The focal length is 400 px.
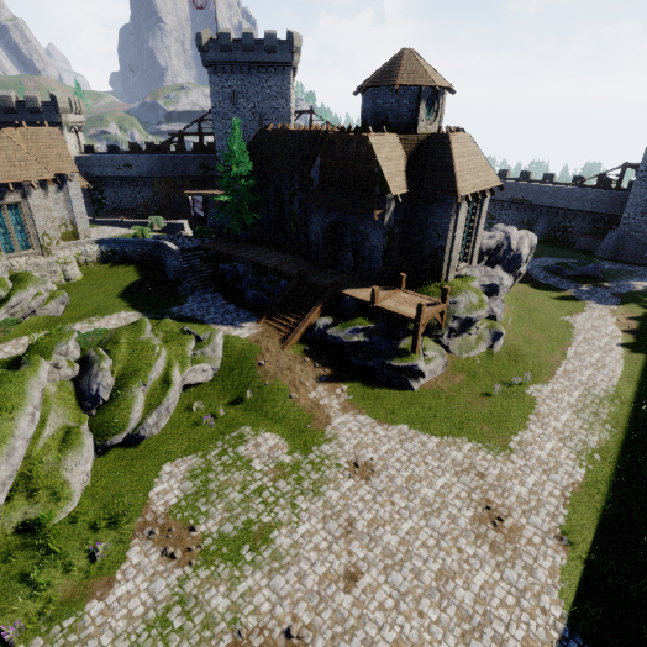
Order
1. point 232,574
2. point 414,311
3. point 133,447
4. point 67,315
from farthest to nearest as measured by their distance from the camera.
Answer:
1. point 67,315
2. point 414,311
3. point 133,447
4. point 232,574

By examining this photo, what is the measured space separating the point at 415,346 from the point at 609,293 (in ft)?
82.9

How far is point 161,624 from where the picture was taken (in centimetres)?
1222

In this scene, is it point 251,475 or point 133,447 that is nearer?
point 251,475

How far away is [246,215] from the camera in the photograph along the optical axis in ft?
106

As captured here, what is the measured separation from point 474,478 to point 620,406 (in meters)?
11.0

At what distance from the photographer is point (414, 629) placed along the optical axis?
1246 cm

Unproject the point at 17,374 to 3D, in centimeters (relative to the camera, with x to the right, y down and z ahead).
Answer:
(-1298, 215, 1638)

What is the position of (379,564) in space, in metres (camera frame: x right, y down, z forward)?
(1.91, 8.30, 14.10)

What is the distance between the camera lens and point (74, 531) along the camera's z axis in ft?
46.8

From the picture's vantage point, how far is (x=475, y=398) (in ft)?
73.5

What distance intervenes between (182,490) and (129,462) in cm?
315

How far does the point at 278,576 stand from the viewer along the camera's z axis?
1361 centimetres

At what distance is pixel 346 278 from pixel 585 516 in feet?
57.4

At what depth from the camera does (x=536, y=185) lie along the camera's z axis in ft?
170

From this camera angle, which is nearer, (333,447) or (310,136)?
(333,447)

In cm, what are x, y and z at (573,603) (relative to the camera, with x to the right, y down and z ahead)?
(803, 897, 1345)

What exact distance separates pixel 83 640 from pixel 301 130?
32288mm

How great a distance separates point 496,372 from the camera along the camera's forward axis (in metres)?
24.7

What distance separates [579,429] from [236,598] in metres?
17.8

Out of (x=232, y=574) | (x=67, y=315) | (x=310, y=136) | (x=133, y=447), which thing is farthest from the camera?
(x=310, y=136)

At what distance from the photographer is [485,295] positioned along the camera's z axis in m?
26.3

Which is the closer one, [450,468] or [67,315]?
[450,468]
